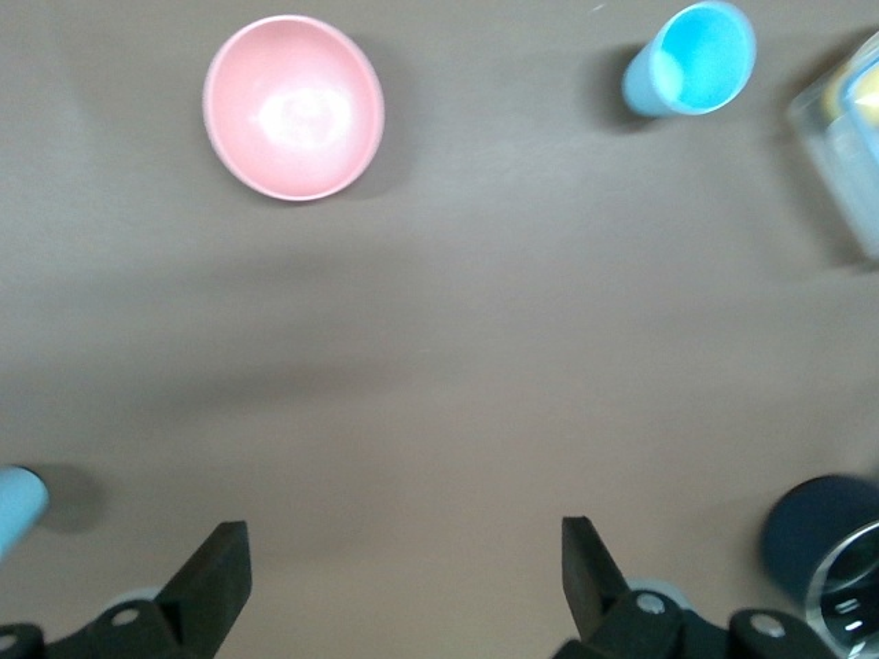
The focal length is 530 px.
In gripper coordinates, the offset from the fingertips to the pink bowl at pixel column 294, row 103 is 11.0 cm to the left, 21.7 cm up and 30.7 cm forward.
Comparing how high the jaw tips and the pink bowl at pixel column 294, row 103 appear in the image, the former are lower.
